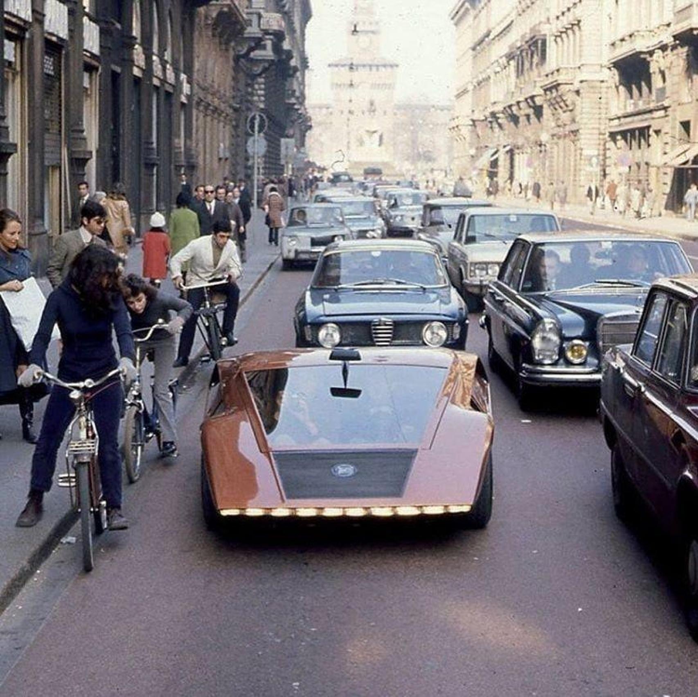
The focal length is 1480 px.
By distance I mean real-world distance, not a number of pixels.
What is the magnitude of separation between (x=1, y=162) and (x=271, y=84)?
58304 millimetres

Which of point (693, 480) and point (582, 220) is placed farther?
point (582, 220)

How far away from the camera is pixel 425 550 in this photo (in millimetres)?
7871

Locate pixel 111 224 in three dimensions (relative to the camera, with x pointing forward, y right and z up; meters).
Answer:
(19.47, -3.13, 1.63)

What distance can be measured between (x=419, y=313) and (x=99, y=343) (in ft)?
20.4

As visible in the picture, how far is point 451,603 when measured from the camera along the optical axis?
689 cm

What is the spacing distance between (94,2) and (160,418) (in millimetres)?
20916

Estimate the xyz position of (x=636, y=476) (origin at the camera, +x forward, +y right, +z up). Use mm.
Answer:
(7961, 1546, -690)

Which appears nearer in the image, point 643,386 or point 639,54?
point 643,386

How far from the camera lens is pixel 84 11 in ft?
90.3

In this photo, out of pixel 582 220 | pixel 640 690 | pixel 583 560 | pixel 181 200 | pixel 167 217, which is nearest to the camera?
pixel 640 690

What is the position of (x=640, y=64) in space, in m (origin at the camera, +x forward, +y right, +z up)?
(72.56, 14.29, 13.92)

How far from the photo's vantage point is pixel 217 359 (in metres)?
14.8

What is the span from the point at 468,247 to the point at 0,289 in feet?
43.5

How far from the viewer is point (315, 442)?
8125 millimetres

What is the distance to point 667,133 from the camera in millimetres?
65375

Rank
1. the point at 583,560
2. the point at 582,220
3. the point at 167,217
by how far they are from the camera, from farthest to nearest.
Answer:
1. the point at 582,220
2. the point at 167,217
3. the point at 583,560

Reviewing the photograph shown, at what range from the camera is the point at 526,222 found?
23.7 metres

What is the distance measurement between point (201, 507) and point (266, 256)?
27.3 metres

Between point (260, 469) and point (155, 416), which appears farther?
point (155, 416)

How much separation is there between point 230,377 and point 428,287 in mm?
5887

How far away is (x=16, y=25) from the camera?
862 inches

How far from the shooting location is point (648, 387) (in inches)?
306
